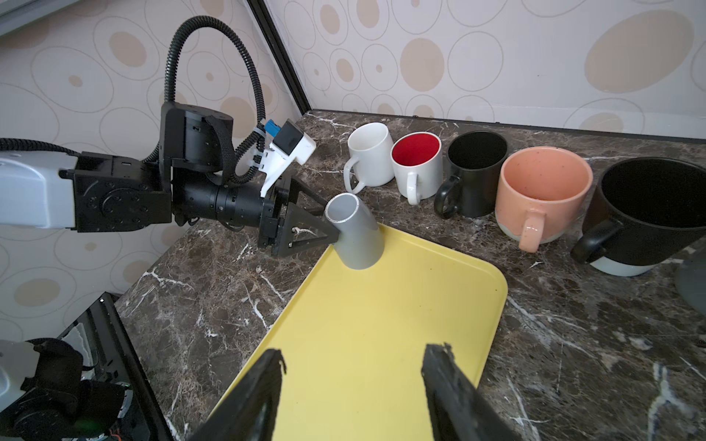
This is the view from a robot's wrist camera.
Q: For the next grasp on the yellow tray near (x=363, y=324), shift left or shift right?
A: Right, judging by the image.
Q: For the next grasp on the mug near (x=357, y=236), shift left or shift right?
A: Right, judging by the image.
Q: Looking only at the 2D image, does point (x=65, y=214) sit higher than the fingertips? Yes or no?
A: Yes.
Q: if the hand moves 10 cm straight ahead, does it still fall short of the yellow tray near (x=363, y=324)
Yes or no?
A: Yes
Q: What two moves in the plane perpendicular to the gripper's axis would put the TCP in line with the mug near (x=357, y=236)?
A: The in-plane displacement from the gripper axis to the mug near (x=357, y=236) amounts to 10 mm to the right and 94 mm down.
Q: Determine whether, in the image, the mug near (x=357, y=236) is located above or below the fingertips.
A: The mug near (x=357, y=236) appears above the fingertips in the image.
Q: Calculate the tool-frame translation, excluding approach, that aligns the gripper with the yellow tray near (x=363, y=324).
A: You'd move 18 mm to the right and 195 mm down.
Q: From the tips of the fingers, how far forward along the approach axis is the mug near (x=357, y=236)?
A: Roughly 242 mm ahead of the tips.
